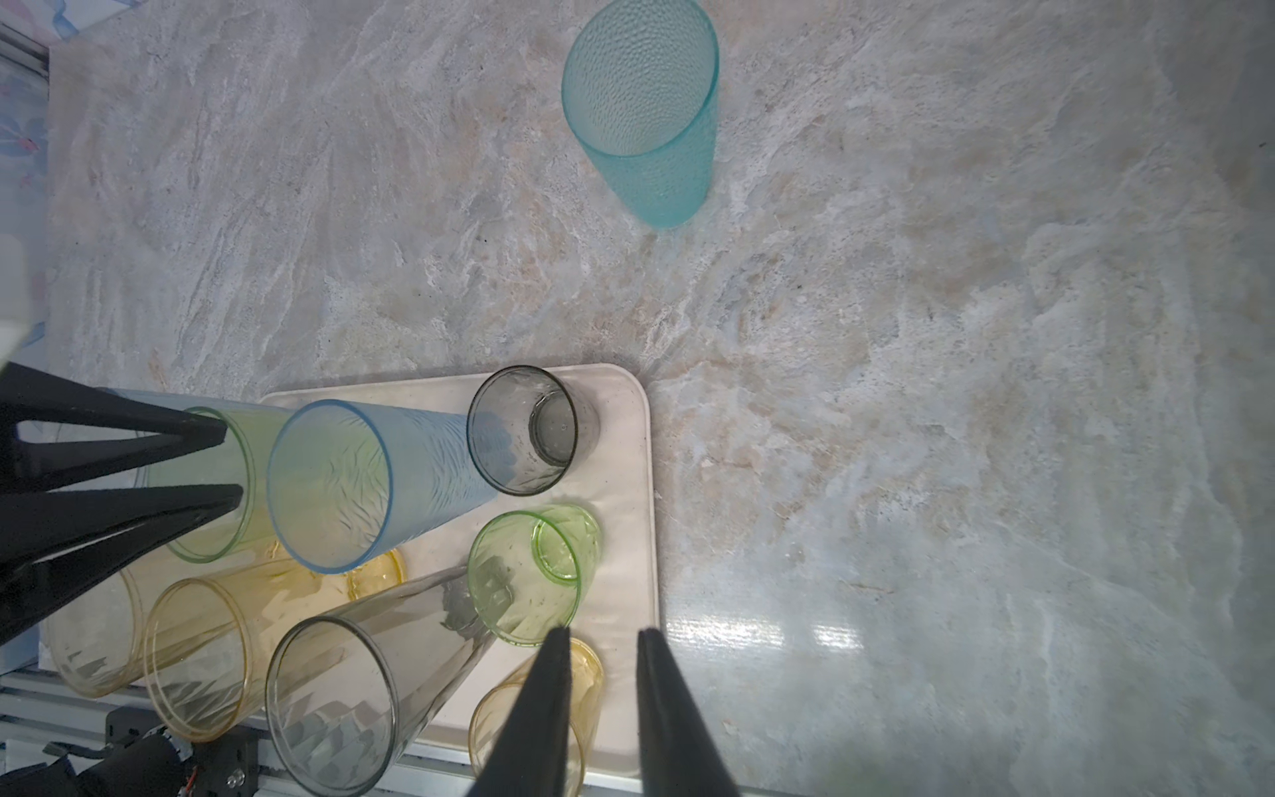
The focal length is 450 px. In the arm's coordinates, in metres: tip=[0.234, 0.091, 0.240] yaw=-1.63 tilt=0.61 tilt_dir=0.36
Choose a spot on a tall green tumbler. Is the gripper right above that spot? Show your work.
Tall green tumbler: at (639, 76)
Where the gripper would land: (700, 505)
Gap right in the picture ~ -0.019 m
Gap up in the picture ~ 0.212 m
Picture right, in the arm's axes = (cos(yaw), sin(yaw)) = (cos(-1.63), sin(-1.63)) = (-0.059, -0.998)
Picture up, in the arm's axes = (-sin(yaw), cos(yaw)) = (0.998, -0.059)
Move = gap right * picture right + gap up * picture up = -0.019 * (-0.059, -0.998) + 0.212 * (0.998, -0.059) = (0.213, 0.006) m
Goal = tip + move = (0.234, 0.091) + (0.213, 0.006) = (0.447, 0.097) m
Length of the move = sqrt(0.213**2 + 0.006**2) = 0.213 m
Lined up (within 0.02 m)? 0.213 >= 0.02, so no
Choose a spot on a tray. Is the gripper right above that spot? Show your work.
Tray: at (608, 485)
Where the gripper would land: (700, 505)
Gap right in the picture ~ -0.067 m
Gap up in the picture ~ 0.010 m
Picture right, in the arm's axes = (cos(yaw), sin(yaw)) = (cos(-1.63), sin(-1.63)) = (-0.059, -0.998)
Picture up, in the arm's axes = (-sin(yaw), cos(yaw)) = (0.998, -0.059)
Move = gap right * picture right + gap up * picture up = -0.067 * (-0.059, -0.998) + 0.010 * (0.998, -0.059) = (0.014, 0.066) m
Goal = tip + move = (0.234, 0.091) + (0.014, 0.066) = (0.248, 0.157) m
Length of the move = sqrt(0.014**2 + 0.066**2) = 0.067 m
Lined up (within 0.02 m)? 0.067 >= 0.02, so no
